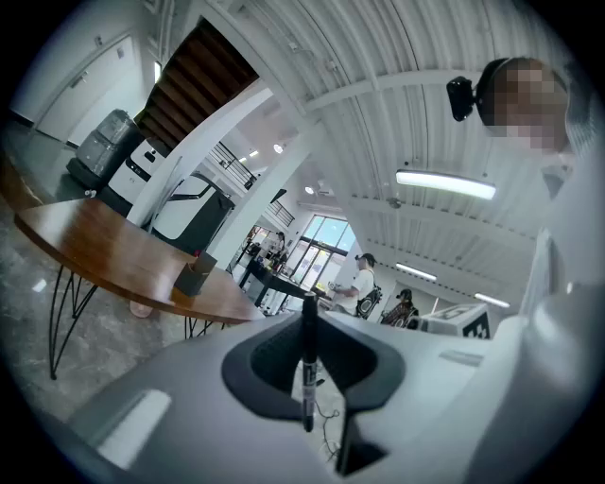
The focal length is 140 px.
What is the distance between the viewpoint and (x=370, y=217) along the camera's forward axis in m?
2.99

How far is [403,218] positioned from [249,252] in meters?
3.82

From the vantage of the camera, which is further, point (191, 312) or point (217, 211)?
point (217, 211)

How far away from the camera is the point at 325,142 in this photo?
1.84 metres

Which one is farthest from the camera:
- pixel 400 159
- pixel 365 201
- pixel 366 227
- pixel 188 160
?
pixel 366 227

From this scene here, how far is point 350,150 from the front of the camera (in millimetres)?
1809

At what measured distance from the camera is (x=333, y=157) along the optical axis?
202.3 centimetres

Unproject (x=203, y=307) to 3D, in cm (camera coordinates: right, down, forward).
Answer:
(-36.6, 23.9, 42.7)

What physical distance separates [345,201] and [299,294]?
6.266 feet

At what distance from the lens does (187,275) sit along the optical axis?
1.382 ft

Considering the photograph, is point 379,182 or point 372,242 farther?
point 372,242

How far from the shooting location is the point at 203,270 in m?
0.48

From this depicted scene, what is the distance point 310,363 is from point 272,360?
4.4cm

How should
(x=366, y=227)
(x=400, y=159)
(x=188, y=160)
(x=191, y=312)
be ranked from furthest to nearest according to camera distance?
(x=366, y=227)
(x=400, y=159)
(x=188, y=160)
(x=191, y=312)

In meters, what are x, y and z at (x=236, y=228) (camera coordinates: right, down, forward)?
(-0.659, -0.133, 1.303)

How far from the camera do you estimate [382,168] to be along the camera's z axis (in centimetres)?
176.9

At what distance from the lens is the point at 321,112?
1.47 meters

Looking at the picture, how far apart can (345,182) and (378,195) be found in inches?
24.67

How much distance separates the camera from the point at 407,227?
98.73 inches

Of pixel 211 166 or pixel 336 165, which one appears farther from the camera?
pixel 211 166

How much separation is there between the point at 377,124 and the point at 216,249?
86.11 inches

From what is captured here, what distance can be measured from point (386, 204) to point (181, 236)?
118.40 inches

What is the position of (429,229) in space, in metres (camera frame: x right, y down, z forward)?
(2.326, -0.237, 2.155)
